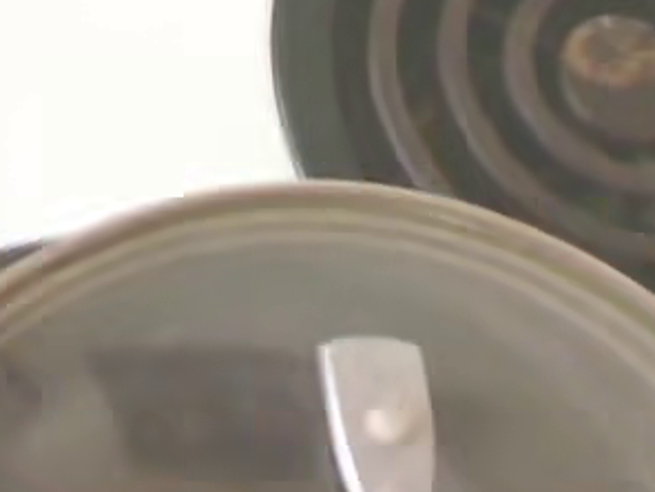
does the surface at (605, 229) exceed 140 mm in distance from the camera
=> Yes
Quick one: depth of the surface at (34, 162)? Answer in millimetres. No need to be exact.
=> 317 mm
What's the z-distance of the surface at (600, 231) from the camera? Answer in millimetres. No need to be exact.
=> 350 mm
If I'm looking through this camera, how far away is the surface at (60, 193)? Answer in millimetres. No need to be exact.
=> 317 mm
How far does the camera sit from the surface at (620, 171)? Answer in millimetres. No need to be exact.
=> 358 mm
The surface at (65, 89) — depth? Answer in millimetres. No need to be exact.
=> 324 mm
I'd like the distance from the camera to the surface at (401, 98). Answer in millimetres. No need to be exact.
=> 342 mm
